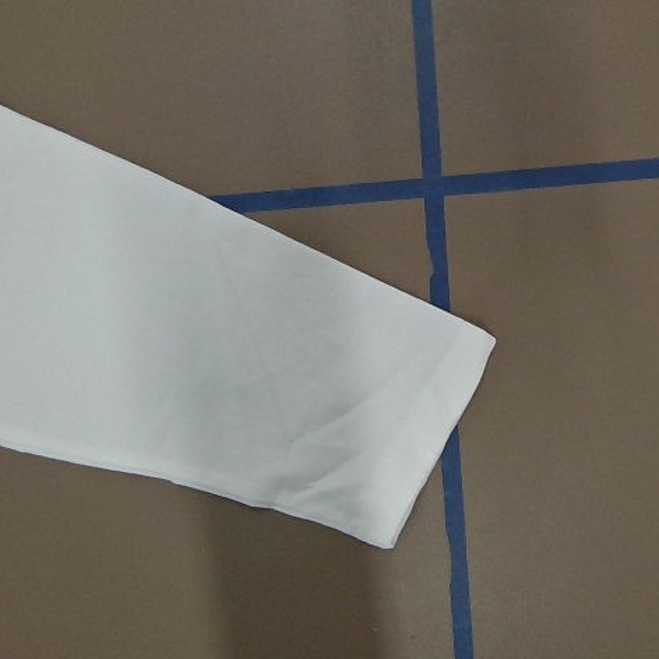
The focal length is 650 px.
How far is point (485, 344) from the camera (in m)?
0.329
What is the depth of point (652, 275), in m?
0.327
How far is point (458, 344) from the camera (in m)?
0.330
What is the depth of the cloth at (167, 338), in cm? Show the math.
Real span ≈ 15.0 cm
Edges: (110, 468), (225, 209)
Span in pixels = √((225 - 110)² + (468 - 209)²) = 283 px
Depth = focal length · real span / span in pixels = 650 · 15.0 / 283 = 34.5 cm
